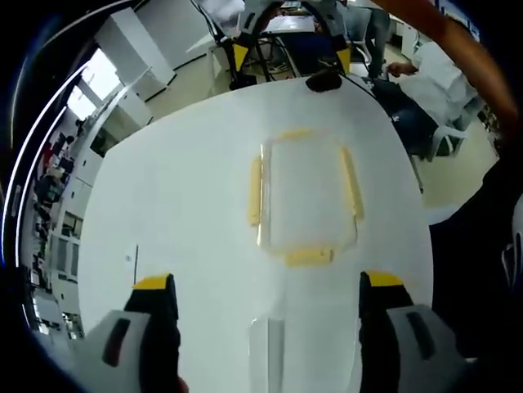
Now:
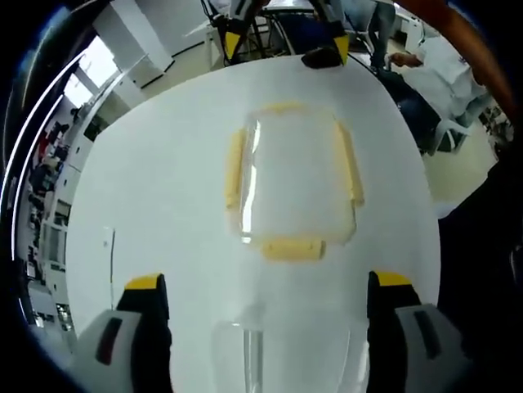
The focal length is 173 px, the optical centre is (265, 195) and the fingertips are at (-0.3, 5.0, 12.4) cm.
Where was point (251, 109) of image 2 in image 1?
[266, 136]
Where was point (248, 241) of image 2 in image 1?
[267, 251]
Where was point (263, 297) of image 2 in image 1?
[283, 298]
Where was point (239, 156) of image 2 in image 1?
[258, 180]
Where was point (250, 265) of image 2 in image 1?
[271, 271]
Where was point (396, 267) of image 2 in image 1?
[391, 268]
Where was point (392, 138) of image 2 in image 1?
[389, 159]
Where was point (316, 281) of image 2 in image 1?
[327, 282]
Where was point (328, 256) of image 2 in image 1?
[337, 261]
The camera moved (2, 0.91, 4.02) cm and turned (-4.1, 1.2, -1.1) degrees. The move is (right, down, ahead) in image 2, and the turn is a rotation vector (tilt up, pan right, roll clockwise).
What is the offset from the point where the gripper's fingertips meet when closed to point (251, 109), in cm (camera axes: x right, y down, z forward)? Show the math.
Match in image 1: (266, 136)
Lens distortion: small
With the camera's turn undone = (266, 136) rotated by (4.1, -1.2, 1.1) degrees = (264, 122)
Parallax in x = 264 - 251 = 13 px
Pixels from centre = 264 - 265 = -1 px
Depth = (focal length × move right - pixels from centre × move ahead) / parallax = (173 × 2 - (-1) × 4.02) / 13 = (346 - (-4.02)) / 13 = 350.02 / 13 = 26.9 cm
Right of the camera ≈ -2.5 cm
Down from the camera ≈ -14.8 cm
Offset = (right, down, depth) - fingertips = (-2.5, -14.8, 26.9) - (-0.3, 5.0, 12.4) = (-2.2, -19.8, 14.5) cm
Would the fingertips close on that exact spot? no
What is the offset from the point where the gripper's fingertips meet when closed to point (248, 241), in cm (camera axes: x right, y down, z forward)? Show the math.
Match in image 1: (267, 251)
Lens distortion: too large to triangulate
Depth ≈ 19.5 cm
Right of the camera ≈ -2.1 cm
Down from the camera ≈ 5.3 cm
Offset = (right, down, depth) - fingertips = (-2.1, 5.3, 19.5) - (-0.3, 5.0, 12.4) = (-1.8, 0.3, 7.1) cm
Would the fingertips close on that exact spot? no
